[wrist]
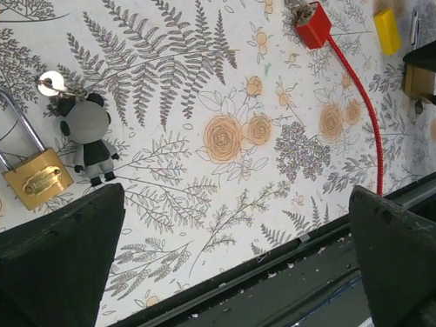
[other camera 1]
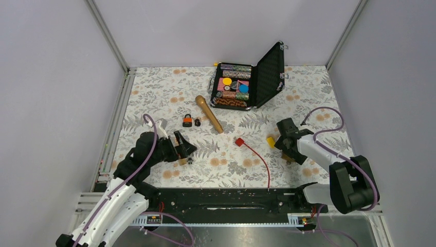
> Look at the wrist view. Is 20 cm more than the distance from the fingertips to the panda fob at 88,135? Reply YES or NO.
YES
